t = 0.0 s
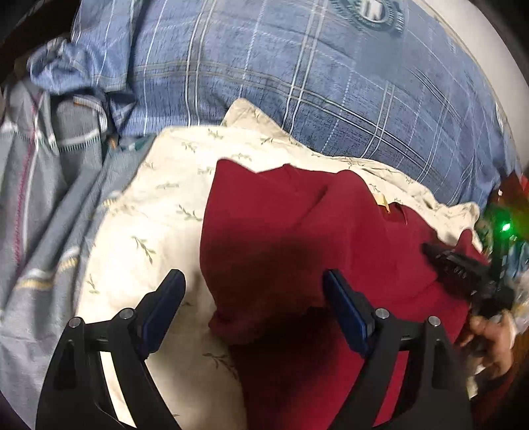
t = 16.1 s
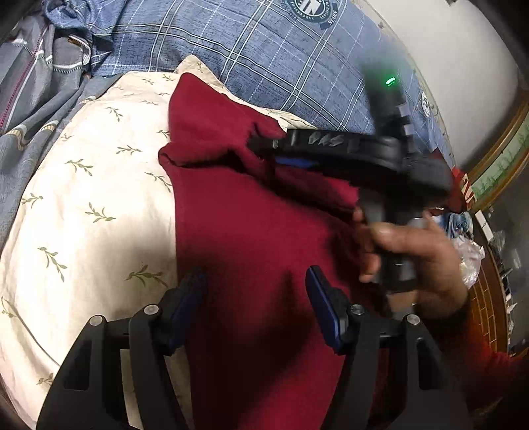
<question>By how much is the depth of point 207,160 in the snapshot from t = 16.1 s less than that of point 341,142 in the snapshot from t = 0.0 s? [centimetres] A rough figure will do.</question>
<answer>12 cm.</answer>
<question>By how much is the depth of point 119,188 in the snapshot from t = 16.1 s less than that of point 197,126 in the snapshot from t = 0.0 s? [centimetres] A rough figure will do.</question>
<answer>13 cm.</answer>
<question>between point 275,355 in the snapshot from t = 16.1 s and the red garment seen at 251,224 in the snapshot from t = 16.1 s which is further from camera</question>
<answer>The red garment seen at 251,224 in the snapshot from t = 16.1 s.</answer>
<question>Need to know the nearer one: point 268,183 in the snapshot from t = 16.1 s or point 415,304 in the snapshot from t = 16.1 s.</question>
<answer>Point 415,304 in the snapshot from t = 16.1 s.</answer>
